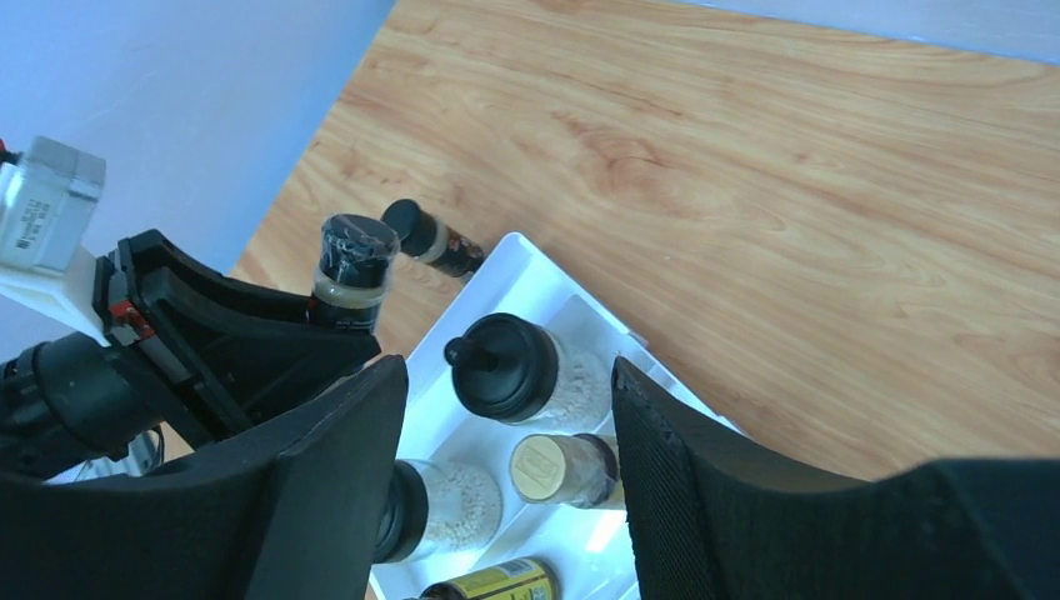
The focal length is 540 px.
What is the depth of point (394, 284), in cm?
53.8
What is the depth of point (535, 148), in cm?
49.7
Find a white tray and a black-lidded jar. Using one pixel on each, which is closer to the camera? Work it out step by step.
White tray: pixel (520, 286), depth ≈ 45.8 cm
Black-lidded jar: pixel (435, 244), depth ≈ 41.6 cm
Compare the depths: 41.6 < 45.8
Answer: black-lidded jar
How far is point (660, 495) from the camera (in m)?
0.09
